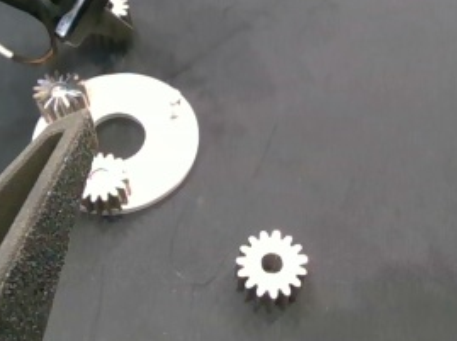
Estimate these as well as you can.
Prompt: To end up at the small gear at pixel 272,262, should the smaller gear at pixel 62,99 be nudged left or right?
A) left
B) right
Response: B)

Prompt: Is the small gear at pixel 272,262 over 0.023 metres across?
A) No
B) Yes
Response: B)

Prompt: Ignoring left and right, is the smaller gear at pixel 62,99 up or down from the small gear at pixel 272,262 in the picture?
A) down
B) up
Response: B)

